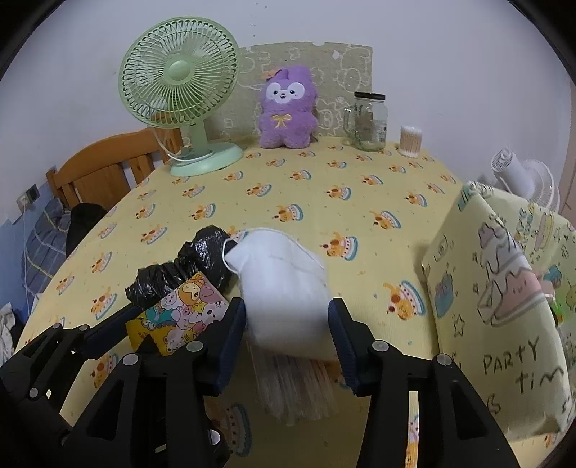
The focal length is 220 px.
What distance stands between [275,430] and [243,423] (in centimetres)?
2.0

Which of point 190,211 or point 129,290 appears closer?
point 129,290

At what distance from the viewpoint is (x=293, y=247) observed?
0.14 meters

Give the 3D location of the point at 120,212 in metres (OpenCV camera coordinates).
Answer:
(-0.301, -0.064, 0.316)

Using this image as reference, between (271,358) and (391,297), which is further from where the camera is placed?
(391,297)

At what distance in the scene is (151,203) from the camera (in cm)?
32.2

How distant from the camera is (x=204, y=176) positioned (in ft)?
1.26

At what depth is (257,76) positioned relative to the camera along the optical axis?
1.471 ft

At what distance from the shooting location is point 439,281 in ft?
0.45

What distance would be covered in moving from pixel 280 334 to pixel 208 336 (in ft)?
0.13

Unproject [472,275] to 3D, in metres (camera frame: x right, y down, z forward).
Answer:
(0.106, 0.016, 0.092)

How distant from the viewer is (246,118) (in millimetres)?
530

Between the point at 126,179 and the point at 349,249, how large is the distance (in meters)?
0.85

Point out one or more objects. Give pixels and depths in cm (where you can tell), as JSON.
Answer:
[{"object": "soft white pouch", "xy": [284, 284], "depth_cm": 11.8}, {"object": "clear plastic bag", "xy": [299, 382]}, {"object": "packet", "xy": [180, 313], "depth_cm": 12.4}]

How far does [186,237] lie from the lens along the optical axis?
24.3 centimetres

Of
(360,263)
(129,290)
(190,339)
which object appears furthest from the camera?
(360,263)

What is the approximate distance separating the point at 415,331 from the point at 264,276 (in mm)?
121

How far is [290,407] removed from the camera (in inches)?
4.22
